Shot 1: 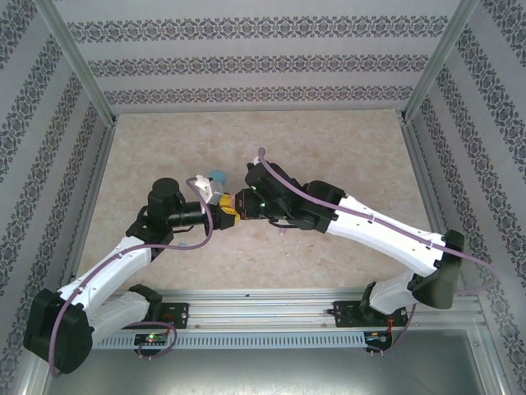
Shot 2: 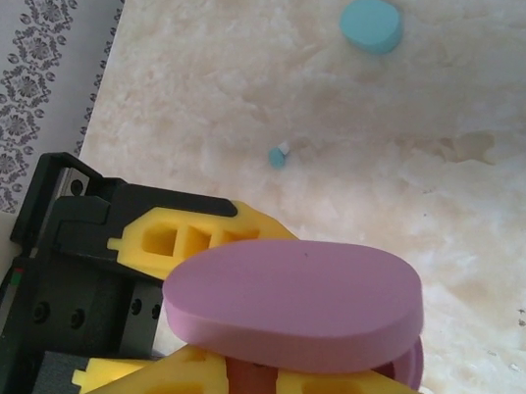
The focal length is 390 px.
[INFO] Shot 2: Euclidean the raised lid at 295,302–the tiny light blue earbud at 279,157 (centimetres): 32.1
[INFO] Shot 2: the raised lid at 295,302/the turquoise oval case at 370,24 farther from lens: turquoise oval case
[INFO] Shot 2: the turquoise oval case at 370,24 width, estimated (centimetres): 6.1
